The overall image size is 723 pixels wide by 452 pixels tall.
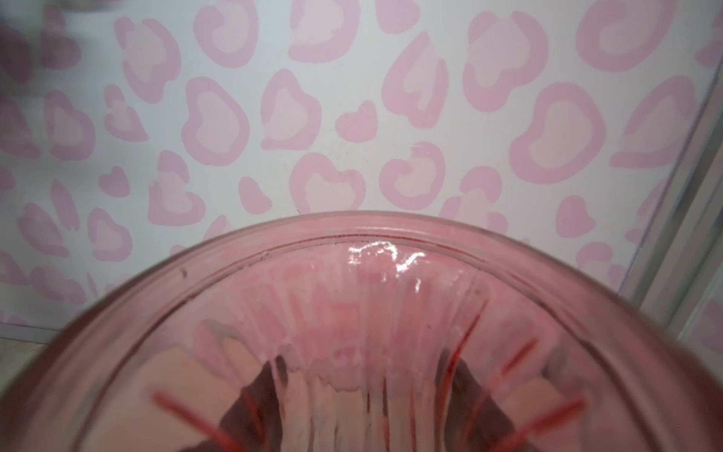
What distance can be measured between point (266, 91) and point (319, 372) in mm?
214

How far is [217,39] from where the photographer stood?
215mm

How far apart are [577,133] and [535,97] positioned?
0.045 m

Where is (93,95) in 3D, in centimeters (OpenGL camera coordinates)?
(-25.5, 11.8, -24.2)

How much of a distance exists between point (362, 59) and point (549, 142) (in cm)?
16.6

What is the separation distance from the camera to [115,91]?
9.39 inches

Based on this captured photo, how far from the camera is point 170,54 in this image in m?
0.223

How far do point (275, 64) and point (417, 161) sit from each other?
145 mm

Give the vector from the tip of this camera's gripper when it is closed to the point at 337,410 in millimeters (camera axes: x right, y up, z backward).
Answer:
(-9, -26, -18)

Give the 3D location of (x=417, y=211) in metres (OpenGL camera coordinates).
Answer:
(0.055, 0.014, -0.239)

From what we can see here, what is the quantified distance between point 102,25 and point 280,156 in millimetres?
184

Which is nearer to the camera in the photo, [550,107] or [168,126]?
[550,107]

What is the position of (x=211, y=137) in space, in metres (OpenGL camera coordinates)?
(-0.141, 0.080, -0.241)

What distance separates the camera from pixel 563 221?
0.228 meters

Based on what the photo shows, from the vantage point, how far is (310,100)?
221 millimetres

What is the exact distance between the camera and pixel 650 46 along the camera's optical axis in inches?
7.13

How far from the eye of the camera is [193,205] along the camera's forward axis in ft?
0.873

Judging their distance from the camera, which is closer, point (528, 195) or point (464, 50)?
point (464, 50)

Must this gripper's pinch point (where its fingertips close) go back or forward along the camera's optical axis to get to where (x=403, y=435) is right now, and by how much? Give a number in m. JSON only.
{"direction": "back", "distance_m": 0.027}

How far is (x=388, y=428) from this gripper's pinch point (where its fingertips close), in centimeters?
3.3

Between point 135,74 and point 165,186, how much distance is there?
0.096 m

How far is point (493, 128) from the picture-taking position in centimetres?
21.0

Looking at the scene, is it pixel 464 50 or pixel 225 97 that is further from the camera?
pixel 225 97

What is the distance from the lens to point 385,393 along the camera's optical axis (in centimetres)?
12.1

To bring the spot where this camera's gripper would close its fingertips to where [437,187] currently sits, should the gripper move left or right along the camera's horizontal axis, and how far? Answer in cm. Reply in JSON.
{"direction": "right", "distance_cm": 7.2}
